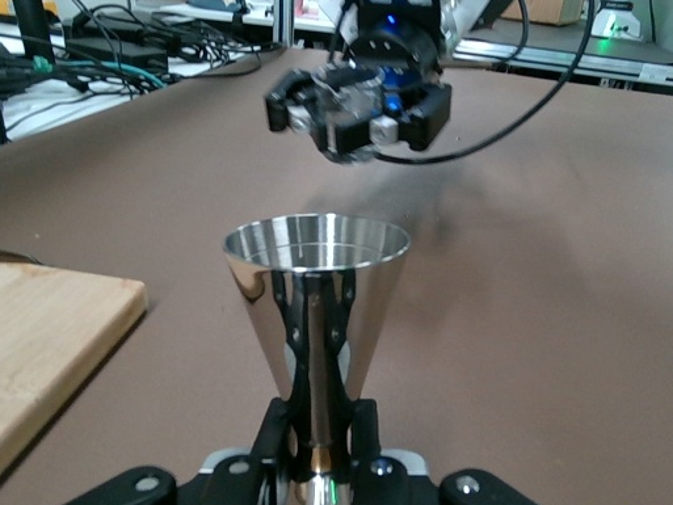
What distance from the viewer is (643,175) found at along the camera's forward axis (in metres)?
0.599

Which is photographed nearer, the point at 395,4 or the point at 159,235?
the point at 395,4

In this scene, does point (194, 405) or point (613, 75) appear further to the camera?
point (613, 75)

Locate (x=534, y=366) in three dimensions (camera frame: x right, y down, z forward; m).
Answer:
(0.116, 0.067, 0.295)

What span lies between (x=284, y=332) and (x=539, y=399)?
20.2cm

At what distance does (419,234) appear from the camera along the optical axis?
1.411ft

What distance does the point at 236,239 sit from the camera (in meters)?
0.143

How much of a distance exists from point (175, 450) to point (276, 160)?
1.240 ft

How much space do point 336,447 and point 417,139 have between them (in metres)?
0.238

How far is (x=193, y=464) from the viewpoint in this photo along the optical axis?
227 millimetres

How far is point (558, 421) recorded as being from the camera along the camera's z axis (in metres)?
0.259

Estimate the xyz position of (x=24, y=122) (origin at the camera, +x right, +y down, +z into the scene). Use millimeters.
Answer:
(-380, -159, 624)

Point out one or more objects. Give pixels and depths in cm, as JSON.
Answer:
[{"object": "jigger", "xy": [314, 297], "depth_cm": 11.6}]

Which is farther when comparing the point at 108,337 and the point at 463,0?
the point at 463,0

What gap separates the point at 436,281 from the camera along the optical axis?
368 mm

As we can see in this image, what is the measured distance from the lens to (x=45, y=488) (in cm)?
21.4

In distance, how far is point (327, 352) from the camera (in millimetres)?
123

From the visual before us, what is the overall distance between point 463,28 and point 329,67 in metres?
0.112
